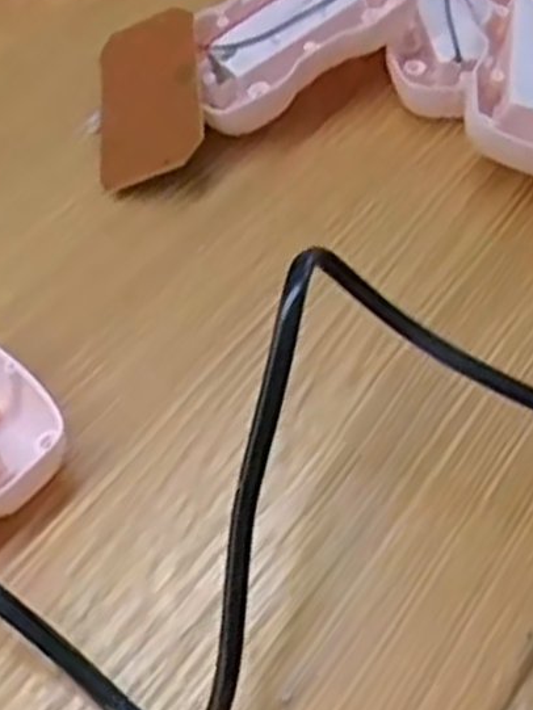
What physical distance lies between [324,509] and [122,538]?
0.05 metres

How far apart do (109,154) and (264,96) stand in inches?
2.17

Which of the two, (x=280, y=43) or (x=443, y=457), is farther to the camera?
(x=280, y=43)

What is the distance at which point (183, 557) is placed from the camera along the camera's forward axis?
25.4 centimetres

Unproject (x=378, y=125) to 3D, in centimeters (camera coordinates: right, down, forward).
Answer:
(3.9, -8.1, 35.4)

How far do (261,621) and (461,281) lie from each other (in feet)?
0.40

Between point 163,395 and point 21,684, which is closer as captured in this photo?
point 21,684

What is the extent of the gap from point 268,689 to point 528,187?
17.7cm

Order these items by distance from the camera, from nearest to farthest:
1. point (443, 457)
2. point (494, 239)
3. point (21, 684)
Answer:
point (21, 684), point (443, 457), point (494, 239)

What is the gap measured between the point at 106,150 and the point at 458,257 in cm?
12.2

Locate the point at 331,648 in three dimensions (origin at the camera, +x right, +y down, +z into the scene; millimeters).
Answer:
(15, 66, 238)

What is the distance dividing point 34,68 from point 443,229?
0.16 m

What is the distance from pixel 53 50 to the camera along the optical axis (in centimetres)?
37.8

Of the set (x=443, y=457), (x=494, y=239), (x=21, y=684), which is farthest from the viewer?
(x=494, y=239)

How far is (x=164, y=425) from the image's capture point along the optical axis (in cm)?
27.9

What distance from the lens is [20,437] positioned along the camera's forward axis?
0.27 meters

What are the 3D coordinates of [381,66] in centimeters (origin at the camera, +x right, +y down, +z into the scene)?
(4.1, -10.3, 35.9)

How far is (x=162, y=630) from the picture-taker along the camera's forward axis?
24.1 cm

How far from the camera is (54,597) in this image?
0.24 meters

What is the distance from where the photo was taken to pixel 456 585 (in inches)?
9.77

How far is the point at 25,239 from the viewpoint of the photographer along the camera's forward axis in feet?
1.07

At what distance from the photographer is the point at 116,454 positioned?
27.3 cm

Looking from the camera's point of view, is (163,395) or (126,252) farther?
(126,252)
